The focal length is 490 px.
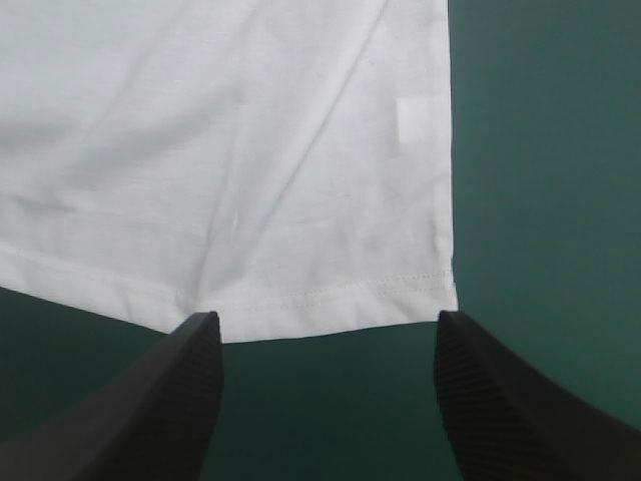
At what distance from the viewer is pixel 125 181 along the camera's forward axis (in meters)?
0.236

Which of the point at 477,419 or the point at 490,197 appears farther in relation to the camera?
the point at 490,197

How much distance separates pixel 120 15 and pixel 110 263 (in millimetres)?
115

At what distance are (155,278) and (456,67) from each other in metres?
0.175

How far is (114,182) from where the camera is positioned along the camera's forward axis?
0.236 metres

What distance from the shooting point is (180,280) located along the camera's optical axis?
0.801 feet

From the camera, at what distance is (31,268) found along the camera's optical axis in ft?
0.805

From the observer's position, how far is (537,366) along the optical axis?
0.240 meters

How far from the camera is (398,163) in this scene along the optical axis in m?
0.226

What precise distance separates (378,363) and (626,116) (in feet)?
0.534

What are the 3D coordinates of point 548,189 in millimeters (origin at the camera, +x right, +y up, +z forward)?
(107, 13, 233)

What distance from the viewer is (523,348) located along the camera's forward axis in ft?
0.787

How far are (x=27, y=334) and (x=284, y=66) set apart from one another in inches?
7.38

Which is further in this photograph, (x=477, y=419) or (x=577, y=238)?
(x=577, y=238)

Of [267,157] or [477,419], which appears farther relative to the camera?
[267,157]

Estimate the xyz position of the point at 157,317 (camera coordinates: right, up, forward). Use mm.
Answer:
(-81, -50, 248)

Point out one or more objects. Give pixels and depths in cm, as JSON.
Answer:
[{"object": "stitched hem", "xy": [331, 291], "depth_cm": 23.7}]

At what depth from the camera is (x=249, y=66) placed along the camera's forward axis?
0.229 m
